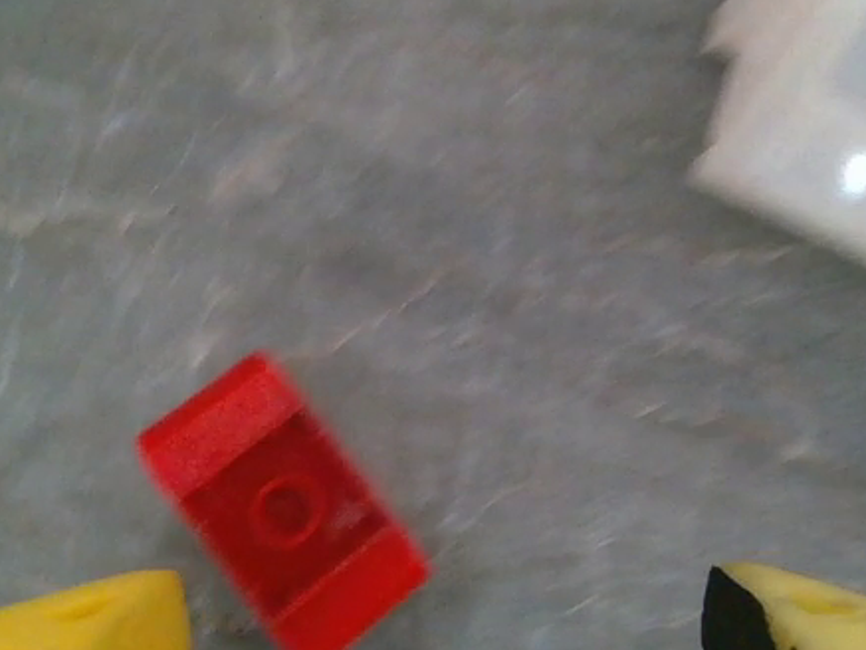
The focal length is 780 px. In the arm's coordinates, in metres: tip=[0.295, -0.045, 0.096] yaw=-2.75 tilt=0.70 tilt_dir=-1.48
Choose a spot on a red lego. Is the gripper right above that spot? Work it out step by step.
Red lego: at (288, 516)
Where the gripper would land: (366, 561)
Gap right in the image ≈ -0.015 m
Gap up in the image ≈ 0.008 m
Image right, in the arm's axes = (cos(yaw), sin(yaw)) = (cos(-2.75), sin(-2.75)) = (-0.924, -0.382)
Image up, in the arm's axes = (-sin(yaw), cos(yaw)) = (0.382, -0.924)
Move = gap right × image right + gap up × image up = -0.015 × (-0.924, -0.382) + 0.008 × (0.382, -0.924) = (0.017, -0.002) m
Goal = tip + move = (0.295, -0.045) + (0.017, -0.002) = (0.312, -0.047) m
Distance to move = √(0.017² + (-0.002)²) = 0.017 m
Lined up (within 0.02 m)? 0.017 < 0.02, so yes
